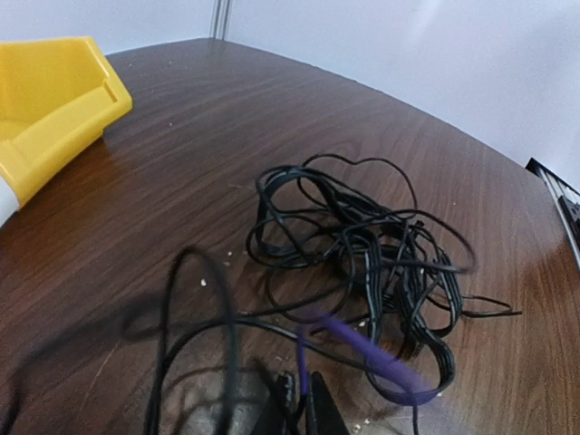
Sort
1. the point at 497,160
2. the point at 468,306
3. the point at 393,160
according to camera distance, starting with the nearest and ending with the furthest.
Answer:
the point at 468,306 → the point at 393,160 → the point at 497,160

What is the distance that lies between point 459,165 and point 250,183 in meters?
0.245

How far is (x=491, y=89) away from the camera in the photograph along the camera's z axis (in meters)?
0.414

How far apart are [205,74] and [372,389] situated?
1.250 ft

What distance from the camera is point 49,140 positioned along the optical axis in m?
0.125

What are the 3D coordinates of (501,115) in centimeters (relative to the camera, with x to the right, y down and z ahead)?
(35.6, -19.4, 42.9)

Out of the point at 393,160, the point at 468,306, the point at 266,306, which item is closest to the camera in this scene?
the point at 266,306

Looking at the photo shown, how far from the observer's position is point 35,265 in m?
0.112

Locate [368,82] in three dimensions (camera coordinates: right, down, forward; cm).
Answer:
(13.2, -27.1, 51.9)

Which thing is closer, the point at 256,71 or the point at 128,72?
the point at 128,72

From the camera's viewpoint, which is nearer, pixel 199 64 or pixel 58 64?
pixel 58 64

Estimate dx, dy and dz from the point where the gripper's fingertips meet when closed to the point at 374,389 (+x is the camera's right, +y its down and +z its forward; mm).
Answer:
(31, 14, 18)

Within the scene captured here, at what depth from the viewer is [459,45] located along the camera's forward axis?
403 millimetres

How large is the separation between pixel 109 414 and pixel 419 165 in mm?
299

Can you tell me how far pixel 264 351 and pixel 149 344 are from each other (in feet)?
0.153

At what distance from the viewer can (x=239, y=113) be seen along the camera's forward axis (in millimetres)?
273

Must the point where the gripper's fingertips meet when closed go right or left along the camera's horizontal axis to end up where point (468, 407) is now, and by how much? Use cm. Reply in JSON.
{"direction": "right", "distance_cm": 7.8}

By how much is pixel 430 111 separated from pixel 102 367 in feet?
1.879

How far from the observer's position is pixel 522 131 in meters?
0.422

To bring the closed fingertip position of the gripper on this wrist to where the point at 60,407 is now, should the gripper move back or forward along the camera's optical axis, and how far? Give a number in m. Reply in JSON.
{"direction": "back", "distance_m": 0.018}

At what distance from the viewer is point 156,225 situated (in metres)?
0.151

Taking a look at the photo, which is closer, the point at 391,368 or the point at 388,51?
the point at 391,368

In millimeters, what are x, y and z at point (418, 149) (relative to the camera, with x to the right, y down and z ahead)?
(132, -85, 310)

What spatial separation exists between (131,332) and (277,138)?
7.58 inches

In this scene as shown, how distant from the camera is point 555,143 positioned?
0.396 meters

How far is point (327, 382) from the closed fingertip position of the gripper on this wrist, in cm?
2.2

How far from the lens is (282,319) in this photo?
0.421 feet
